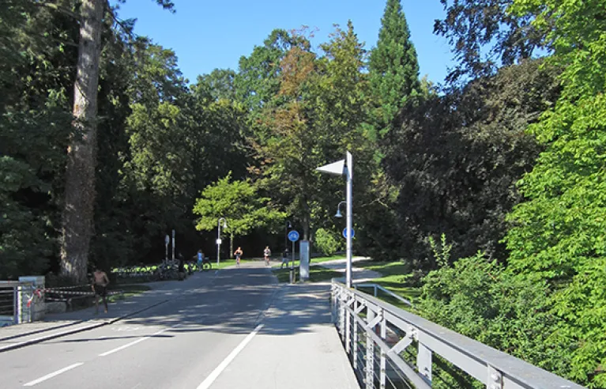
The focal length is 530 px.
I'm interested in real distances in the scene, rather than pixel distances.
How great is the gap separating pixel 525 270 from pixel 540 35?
28.4ft

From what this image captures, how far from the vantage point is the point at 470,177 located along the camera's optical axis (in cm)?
2119

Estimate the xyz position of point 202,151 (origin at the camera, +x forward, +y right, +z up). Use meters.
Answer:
(67.31, -12.86, 5.52)

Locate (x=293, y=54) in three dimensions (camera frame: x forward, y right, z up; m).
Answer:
(37.09, -0.67, 9.90)

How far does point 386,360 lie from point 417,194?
17.2 meters

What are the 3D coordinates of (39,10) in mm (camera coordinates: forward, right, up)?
(20344, -10220, 7114)

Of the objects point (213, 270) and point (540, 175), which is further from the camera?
point (213, 270)

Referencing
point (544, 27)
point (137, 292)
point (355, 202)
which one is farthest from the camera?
point (355, 202)

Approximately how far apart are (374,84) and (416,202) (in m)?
37.8

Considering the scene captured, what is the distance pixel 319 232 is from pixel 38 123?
52682 millimetres

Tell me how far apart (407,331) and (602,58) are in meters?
12.3

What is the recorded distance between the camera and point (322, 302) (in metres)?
21.3

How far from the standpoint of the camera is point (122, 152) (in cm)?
3044

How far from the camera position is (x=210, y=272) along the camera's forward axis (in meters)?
42.1

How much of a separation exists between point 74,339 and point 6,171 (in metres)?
6.24

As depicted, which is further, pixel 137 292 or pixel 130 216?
pixel 130 216

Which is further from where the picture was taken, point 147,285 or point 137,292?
point 147,285

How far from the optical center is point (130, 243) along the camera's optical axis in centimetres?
3130

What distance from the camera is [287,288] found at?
88.2ft

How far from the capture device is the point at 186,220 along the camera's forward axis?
6475 cm

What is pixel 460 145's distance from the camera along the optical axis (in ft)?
64.4

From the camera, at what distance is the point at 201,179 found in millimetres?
68438

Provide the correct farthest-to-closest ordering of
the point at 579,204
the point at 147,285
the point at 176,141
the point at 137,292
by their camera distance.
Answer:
the point at 176,141 > the point at 147,285 > the point at 137,292 > the point at 579,204
